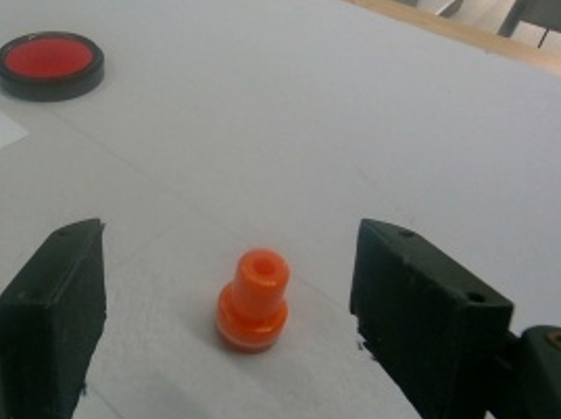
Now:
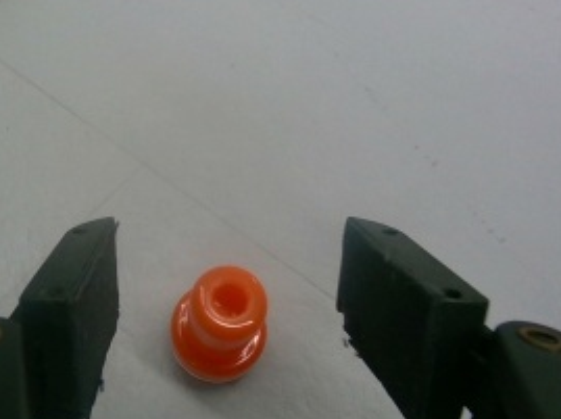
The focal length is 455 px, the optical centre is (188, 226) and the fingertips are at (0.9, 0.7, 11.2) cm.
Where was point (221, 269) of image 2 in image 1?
[256, 249]
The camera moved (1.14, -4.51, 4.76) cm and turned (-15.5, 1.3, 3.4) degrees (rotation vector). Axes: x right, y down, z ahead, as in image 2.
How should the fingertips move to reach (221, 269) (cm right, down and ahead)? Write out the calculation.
Match in image 1: (256, 249)
Lens distortion: small
Corrected for the turn = (256, 249) rotated by (15.5, -1.3, -3.4) degrees = (245, 121)
Shift in y = 121 - 269 = -148 px
Pixels from centre = 121 - 226 = -105 px
Depth = (focal length * move down - pixels from centre * move ahead) / shift = (455 * (-4.51) - (-105) * 4.76) / (-148) = (-2052.05 - (-499.8)) / (-148) = -1552.25 / (-148) = 10.5 cm
Right of the camera = (x - centre x) * depth / focal length = (221 - 188) * 10.5 / 455 = 0.8 cm
Down from the camera = (y - centre y) * depth / focal length = (269 - 226) * 10.5 / 455 = 1.0 cm
Offset = (right, down, depth) - fingertips = (0.8, 1.0, 10.5) - (0.9, 0.7, 11.2) = (-0.1, 0.3, -0.7) cm
Between the fingers? yes
